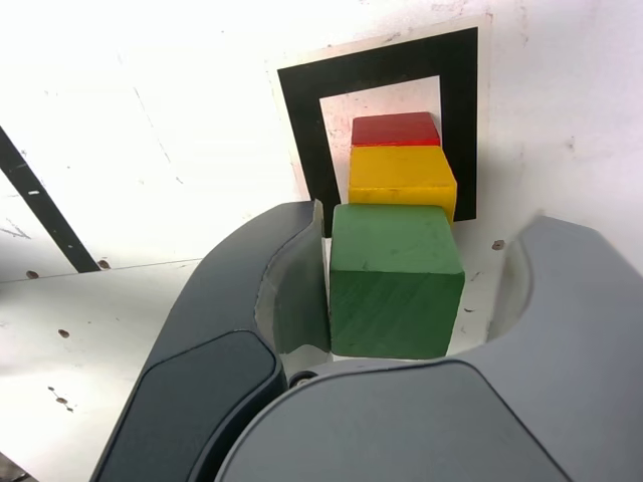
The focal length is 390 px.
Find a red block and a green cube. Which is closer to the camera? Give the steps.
Red block: at (396, 130), depth ≈ 18.7 cm
Green cube: at (396, 268), depth ≈ 11.4 cm
Compare the depths: 11.4 < 18.7
Answer: green cube
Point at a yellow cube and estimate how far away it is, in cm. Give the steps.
Pixel: (389, 175)
Opposite edges: (350, 177), (456, 185)
Size in pixels = sqrt((456 - 350)^2 + (185 - 177)^2) = 106 px
Physical size ≈ 4.0 cm
Distance from the camera = focal length * physical size / size in pixels = 390 * 4.0 / 106 = 14.7 cm
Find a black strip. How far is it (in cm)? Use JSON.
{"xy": [14, 166], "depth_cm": 24.4}
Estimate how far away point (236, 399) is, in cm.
6.4
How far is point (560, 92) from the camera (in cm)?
19.3
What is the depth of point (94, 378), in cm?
37.5
